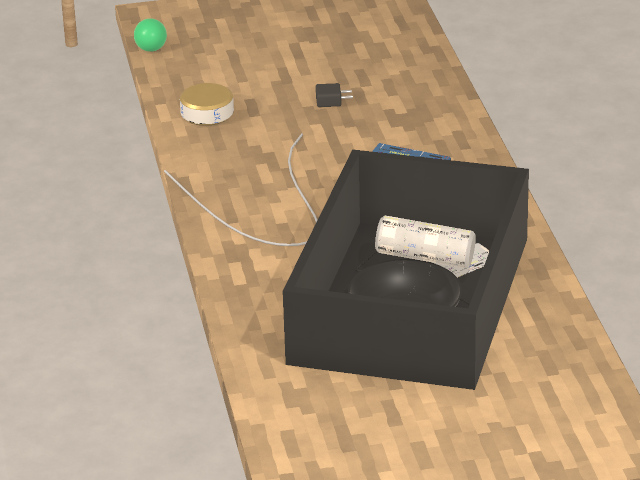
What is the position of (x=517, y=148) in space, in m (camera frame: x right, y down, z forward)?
(0.408, -0.189, 4.853)

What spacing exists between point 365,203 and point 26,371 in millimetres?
1027

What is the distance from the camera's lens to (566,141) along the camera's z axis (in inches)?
191.81

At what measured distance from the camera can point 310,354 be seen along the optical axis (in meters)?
3.147

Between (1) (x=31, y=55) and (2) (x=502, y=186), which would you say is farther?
(1) (x=31, y=55)

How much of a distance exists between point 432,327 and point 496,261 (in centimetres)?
15.3

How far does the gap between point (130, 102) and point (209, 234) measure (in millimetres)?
1653

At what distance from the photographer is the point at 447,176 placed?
3.380 meters

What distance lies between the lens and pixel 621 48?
521.2cm

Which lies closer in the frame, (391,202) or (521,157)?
(391,202)

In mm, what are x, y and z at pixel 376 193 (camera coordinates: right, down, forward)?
(82, -68, 3426)

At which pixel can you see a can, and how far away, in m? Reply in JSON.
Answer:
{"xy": [425, 241], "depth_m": 3.262}

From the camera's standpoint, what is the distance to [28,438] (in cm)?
405.7

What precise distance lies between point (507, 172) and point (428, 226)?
0.160 metres

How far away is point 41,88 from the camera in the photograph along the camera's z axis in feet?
16.812

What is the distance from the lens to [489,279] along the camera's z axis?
10.235 ft

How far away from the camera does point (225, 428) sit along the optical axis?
406.7cm

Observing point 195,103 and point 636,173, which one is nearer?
point 195,103
